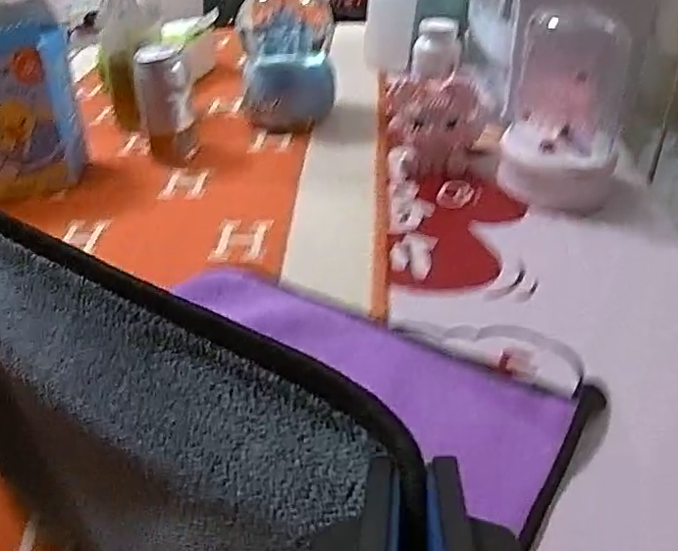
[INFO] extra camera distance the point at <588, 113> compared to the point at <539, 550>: 20.4 centimeters
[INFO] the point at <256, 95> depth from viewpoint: 59.9 centimeters
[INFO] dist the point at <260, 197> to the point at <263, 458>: 39.6 centimeters
